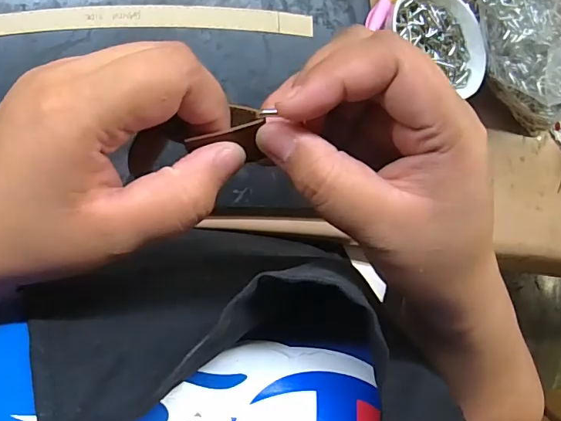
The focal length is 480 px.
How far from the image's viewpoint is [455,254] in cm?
17.5

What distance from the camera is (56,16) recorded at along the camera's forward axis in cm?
32.2

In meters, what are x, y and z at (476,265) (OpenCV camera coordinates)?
(0.082, 0.019, 0.184)

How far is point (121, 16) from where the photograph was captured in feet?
1.11

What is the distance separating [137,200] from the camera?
15.5cm

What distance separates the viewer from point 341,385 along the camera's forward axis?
0.666 ft

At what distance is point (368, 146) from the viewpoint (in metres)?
0.20

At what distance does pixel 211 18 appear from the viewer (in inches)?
14.04

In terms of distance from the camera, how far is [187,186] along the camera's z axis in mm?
159

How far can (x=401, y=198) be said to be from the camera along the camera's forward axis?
6.64 inches

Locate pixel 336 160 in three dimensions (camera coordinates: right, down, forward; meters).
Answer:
(0.020, -0.018, 0.168)

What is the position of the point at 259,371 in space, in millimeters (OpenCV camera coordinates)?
(-7, 68, 196)
